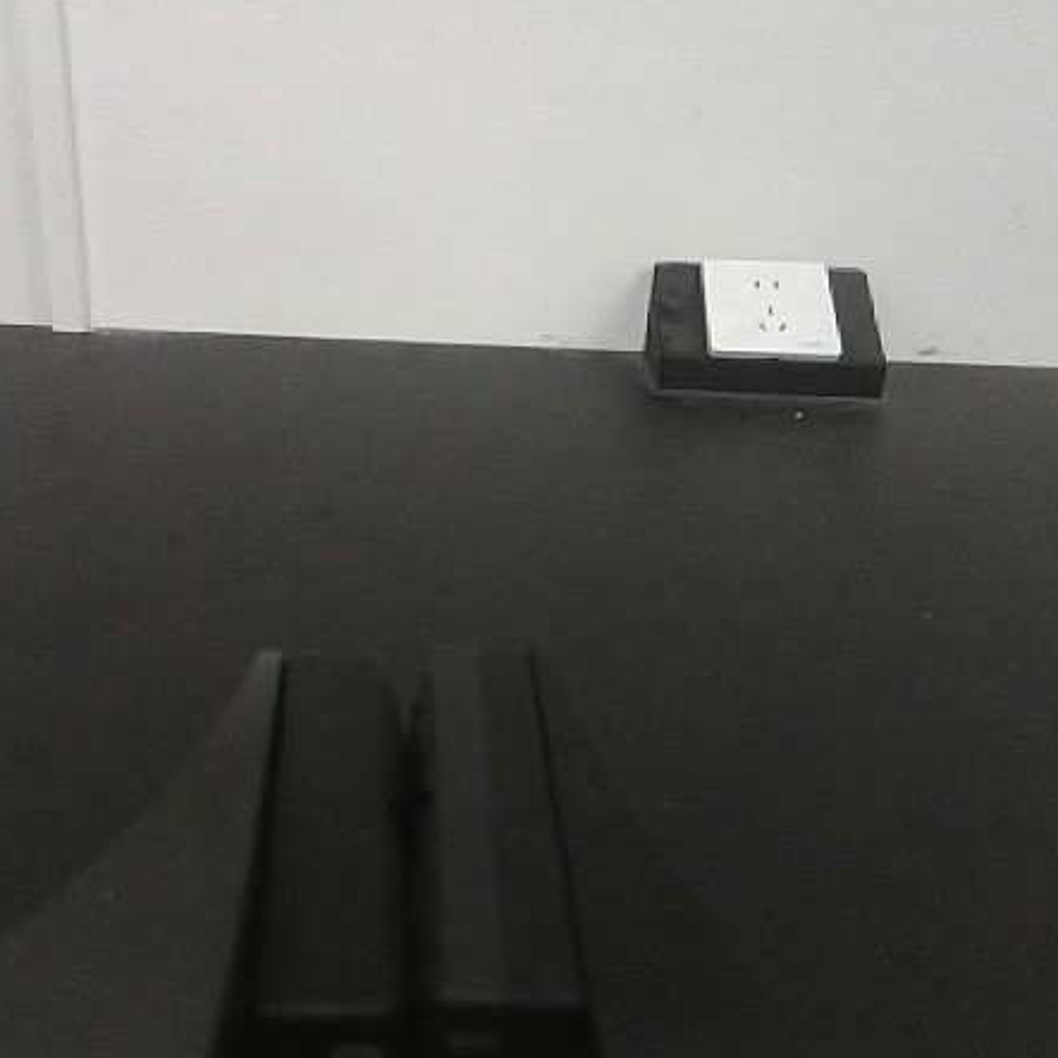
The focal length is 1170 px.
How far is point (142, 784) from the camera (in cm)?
38.9
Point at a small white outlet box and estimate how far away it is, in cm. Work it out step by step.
Position in the image: (765, 306)
Edge pixels: (705, 310), (834, 310)
Size in pixels = 834 - 705 = 129 px
True size ≈ 8.5 cm
Depth = focal length * true size / size in pixels = 1170 * 8.5 / 129 = 77.1 cm
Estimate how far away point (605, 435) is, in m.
0.70
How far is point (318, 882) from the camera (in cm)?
8.5
